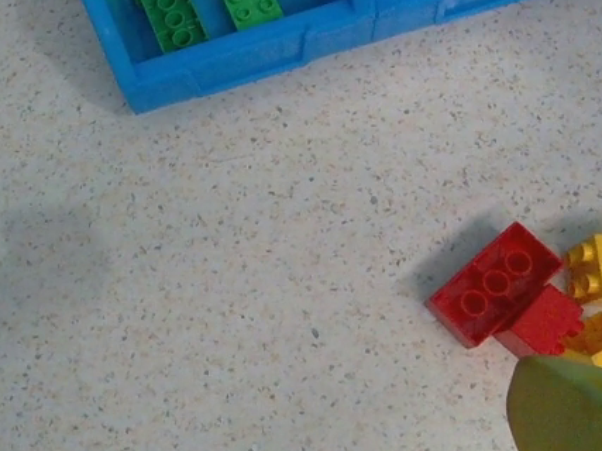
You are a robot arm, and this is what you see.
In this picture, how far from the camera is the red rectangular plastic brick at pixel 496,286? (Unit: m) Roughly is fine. 0.28 m
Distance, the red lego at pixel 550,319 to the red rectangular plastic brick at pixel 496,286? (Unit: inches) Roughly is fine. 1 in
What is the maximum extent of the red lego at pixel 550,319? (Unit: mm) 39 mm
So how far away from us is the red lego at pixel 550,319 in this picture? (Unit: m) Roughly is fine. 0.26 m
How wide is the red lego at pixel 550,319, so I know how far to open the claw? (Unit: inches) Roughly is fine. 1 in
